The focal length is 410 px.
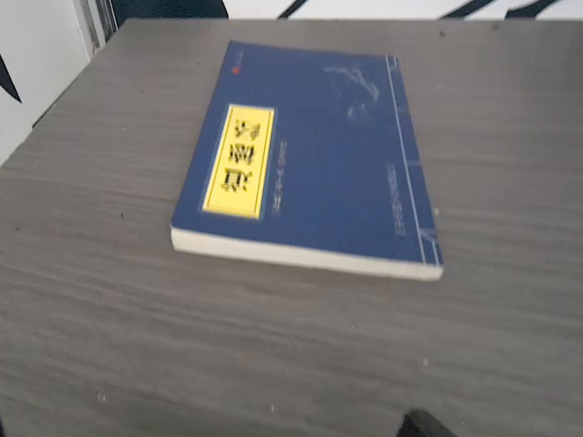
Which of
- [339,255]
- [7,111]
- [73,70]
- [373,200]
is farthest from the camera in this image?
[73,70]

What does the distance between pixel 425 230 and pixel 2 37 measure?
14.74 inches

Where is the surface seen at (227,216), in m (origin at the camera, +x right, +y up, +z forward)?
(-0.035, 0.001, 0.215)

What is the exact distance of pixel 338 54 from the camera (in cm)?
33.0

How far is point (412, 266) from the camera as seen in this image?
210 millimetres

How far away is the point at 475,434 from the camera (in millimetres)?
171

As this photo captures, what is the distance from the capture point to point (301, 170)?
244 millimetres

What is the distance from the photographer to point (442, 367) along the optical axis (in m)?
0.187

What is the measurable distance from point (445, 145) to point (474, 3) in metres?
0.218

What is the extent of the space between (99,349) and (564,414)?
18.4 cm

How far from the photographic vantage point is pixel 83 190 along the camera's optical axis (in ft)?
0.803

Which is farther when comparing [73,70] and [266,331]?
[73,70]

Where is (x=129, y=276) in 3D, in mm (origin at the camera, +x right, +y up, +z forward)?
(-85, -29, 205)

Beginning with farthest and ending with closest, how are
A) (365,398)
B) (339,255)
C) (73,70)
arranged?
1. (73,70)
2. (339,255)
3. (365,398)

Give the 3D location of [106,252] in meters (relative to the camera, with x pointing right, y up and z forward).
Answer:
(-0.103, -0.018, 0.214)

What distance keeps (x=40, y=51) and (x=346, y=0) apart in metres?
0.316

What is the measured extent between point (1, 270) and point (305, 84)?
0.228 m

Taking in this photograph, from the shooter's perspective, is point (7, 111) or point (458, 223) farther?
point (7, 111)

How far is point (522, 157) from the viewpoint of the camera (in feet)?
0.908

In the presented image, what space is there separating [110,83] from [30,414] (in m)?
0.262

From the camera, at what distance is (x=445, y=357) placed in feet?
0.625

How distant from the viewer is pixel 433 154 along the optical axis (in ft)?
0.908

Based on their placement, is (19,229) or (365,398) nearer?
(365,398)
